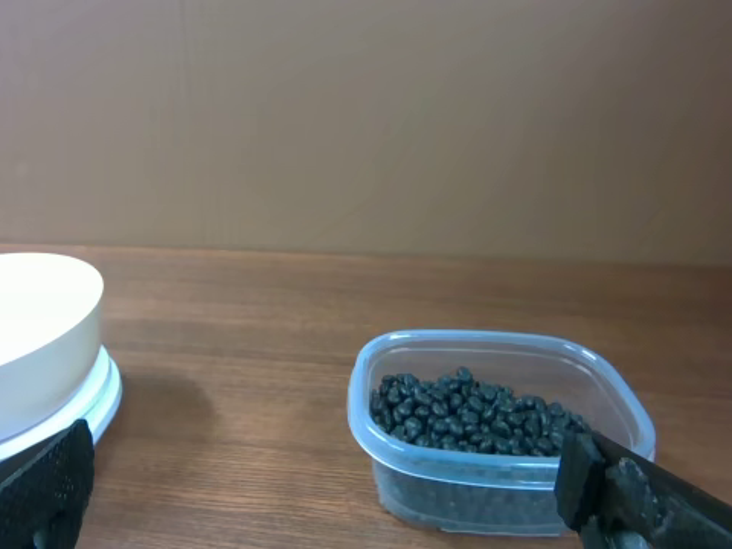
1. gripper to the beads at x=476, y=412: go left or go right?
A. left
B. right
B
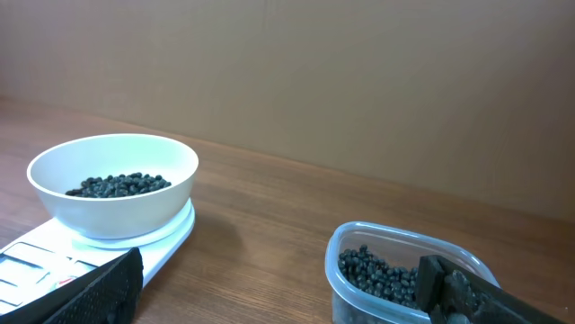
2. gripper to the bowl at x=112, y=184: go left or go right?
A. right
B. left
B
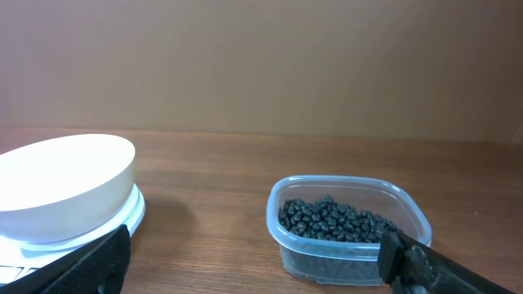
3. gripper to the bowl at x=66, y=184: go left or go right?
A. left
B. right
A
